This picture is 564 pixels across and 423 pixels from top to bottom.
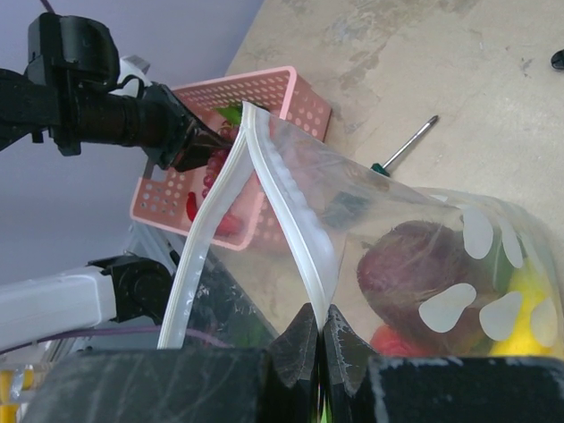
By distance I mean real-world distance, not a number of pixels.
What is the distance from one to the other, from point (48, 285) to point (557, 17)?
21.42 inches

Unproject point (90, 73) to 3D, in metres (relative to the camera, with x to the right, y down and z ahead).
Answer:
(-0.192, -0.139, 0.416)

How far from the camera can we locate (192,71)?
2.251 ft

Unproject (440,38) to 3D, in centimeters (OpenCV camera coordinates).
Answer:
(17.0, -18.6, 40.0)

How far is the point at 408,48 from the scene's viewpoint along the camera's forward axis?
428 millimetres

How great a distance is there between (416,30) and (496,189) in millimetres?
215

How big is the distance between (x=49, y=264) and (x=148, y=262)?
350 millimetres

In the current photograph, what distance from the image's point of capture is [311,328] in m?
0.107

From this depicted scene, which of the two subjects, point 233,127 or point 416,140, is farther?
point 233,127

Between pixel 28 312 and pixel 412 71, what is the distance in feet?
1.507

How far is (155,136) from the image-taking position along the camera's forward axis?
48.6cm

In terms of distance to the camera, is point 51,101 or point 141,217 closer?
point 51,101

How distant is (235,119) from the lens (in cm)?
56.9

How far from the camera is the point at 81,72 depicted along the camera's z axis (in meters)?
0.412

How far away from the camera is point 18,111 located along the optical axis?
370 mm

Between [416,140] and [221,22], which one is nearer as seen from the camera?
[416,140]

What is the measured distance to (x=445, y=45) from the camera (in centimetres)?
39.4

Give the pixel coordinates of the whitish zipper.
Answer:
[285, 192]
